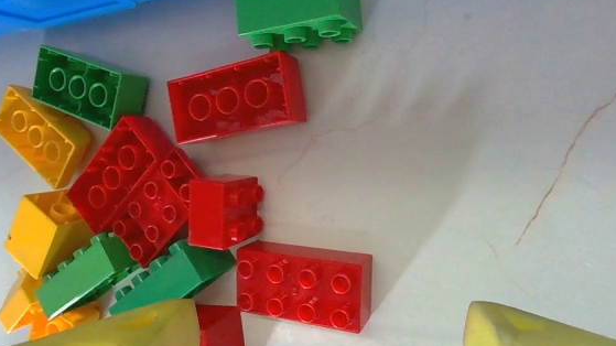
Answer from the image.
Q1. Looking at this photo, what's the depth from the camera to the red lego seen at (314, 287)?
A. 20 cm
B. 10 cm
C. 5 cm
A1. A.

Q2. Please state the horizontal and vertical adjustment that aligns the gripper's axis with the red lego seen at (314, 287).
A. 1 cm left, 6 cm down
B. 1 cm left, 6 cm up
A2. A.

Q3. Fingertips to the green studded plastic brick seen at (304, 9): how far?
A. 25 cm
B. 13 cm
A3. B.

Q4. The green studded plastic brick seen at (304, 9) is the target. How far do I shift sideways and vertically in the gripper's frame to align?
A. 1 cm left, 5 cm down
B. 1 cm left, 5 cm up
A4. B.

